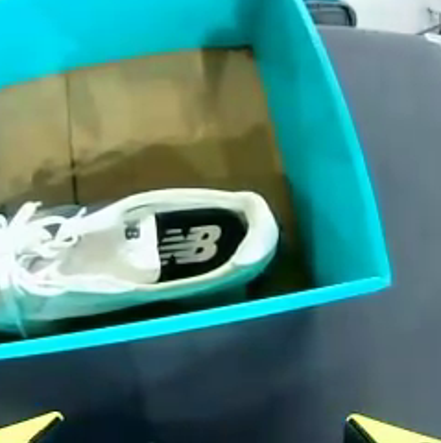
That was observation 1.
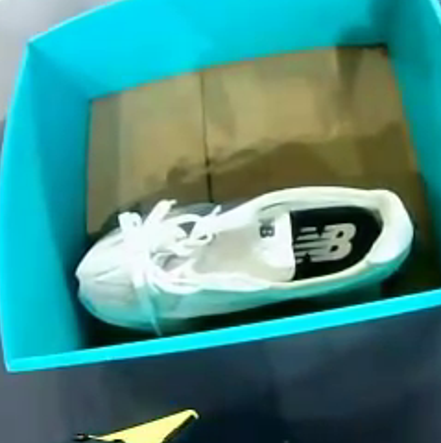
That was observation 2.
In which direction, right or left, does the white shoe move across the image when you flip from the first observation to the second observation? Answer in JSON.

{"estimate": "right"}

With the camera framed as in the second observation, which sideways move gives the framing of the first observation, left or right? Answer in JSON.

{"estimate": "right"}

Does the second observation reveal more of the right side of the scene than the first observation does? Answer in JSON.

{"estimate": "no"}

